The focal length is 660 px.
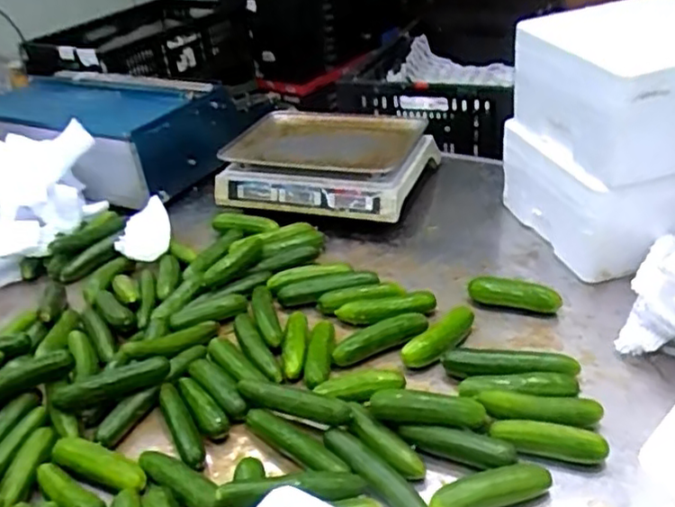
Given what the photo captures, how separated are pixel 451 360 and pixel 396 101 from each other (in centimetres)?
69.7

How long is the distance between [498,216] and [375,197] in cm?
20.8

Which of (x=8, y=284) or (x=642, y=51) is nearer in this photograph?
(x=642, y=51)

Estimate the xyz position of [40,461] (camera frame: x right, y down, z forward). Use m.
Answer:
(-0.329, 0.230, 0.726)

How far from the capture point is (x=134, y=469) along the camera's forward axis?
697mm

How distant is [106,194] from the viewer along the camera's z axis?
4.506ft

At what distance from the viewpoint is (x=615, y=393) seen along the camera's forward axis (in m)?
0.761

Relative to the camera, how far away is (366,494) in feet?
2.127

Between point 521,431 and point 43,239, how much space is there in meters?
0.873

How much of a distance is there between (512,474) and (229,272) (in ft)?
1.702

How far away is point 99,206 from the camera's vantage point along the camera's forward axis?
4.357ft

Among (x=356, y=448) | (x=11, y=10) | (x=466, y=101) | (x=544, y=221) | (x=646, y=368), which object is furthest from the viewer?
(x=11, y=10)

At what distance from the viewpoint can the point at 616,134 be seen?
78.9cm

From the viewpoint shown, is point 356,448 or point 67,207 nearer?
point 356,448

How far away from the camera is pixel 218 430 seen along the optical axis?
2.467 ft

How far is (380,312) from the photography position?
88.5cm

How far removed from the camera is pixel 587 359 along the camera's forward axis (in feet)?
2.580

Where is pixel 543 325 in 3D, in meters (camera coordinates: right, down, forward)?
(0.270, 0.095, 0.859)

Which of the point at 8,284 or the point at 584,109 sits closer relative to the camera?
the point at 584,109

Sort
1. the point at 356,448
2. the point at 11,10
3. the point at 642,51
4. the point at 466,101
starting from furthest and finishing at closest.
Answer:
1. the point at 11,10
2. the point at 466,101
3. the point at 642,51
4. the point at 356,448

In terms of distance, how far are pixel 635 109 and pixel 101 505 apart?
0.723 m

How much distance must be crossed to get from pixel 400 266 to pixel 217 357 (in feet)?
1.095

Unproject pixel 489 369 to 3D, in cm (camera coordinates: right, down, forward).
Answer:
(17.7, 13.6, 76.3)
